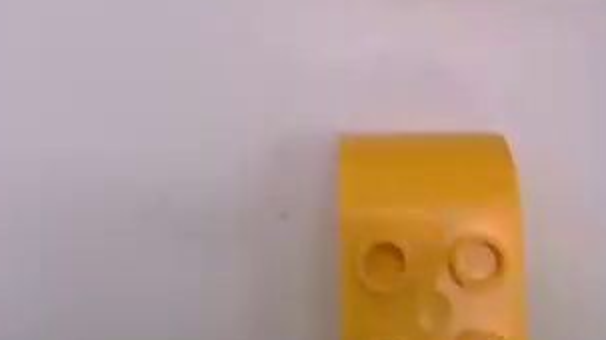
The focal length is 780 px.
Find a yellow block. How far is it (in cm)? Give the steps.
Location: (429, 205)
Edge pixels: (341, 306), (523, 304)
Size in the image = sqrt((523 - 341)^2 + (306 - 304)^2) = 182 px
Actual size: about 3.0 cm
Distance from the camera = focal length * actual size / size in the image = 780 * 3.0 / 182 = 12.9 cm
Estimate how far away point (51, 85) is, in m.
0.157
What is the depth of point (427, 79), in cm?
15.7
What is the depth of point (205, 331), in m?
0.149
